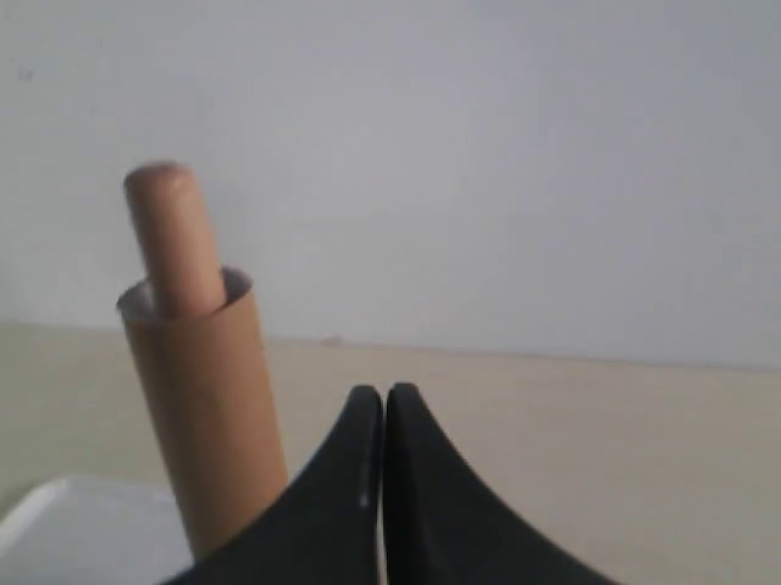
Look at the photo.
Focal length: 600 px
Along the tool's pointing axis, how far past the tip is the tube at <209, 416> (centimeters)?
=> 9.4 cm
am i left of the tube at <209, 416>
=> no
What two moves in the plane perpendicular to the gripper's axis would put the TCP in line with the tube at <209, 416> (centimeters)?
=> left: 6.6 cm / down: 6.1 cm
